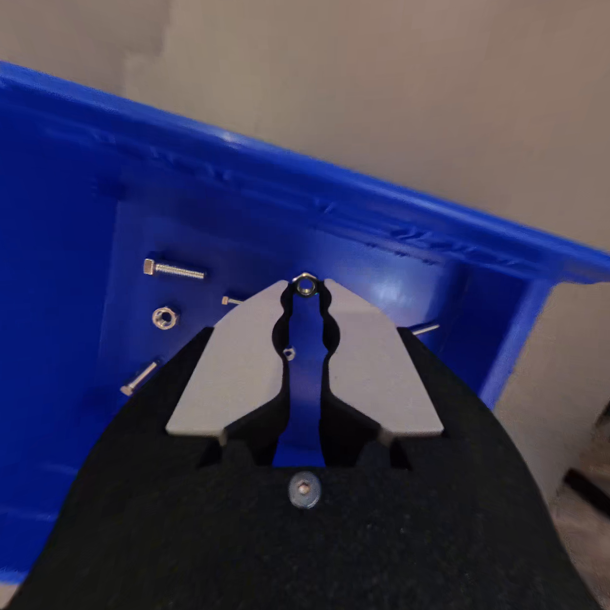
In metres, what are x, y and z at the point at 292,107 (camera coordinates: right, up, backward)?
(-0.008, 0.130, -0.176)

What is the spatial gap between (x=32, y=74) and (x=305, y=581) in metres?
0.14

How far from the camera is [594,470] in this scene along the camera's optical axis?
1.18m

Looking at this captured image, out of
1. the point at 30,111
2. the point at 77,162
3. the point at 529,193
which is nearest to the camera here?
the point at 30,111

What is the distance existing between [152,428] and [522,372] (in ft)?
0.92

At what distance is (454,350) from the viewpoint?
0.21 m

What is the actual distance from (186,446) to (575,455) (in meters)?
0.36

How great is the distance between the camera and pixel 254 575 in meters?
0.04

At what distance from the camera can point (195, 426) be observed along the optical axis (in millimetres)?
64

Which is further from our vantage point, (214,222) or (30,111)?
(214,222)

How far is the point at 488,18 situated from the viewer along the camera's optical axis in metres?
0.17

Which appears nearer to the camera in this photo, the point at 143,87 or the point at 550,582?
the point at 550,582

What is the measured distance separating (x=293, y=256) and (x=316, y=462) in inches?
6.87

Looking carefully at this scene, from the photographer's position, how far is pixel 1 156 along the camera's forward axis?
0.376 ft

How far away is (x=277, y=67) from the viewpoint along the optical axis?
0.17 meters

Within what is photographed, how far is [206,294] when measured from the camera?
20.1 cm

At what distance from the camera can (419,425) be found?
63 mm

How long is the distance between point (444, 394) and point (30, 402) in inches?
8.89

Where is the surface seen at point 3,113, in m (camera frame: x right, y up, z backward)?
(-0.122, 0.077, -0.109)

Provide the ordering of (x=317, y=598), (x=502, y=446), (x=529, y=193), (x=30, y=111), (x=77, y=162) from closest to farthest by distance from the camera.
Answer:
(x=317, y=598) → (x=502, y=446) → (x=30, y=111) → (x=77, y=162) → (x=529, y=193)

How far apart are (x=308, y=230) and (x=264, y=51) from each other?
0.11 m

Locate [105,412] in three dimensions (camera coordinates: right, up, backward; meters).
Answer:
(-0.160, -0.086, -0.218)
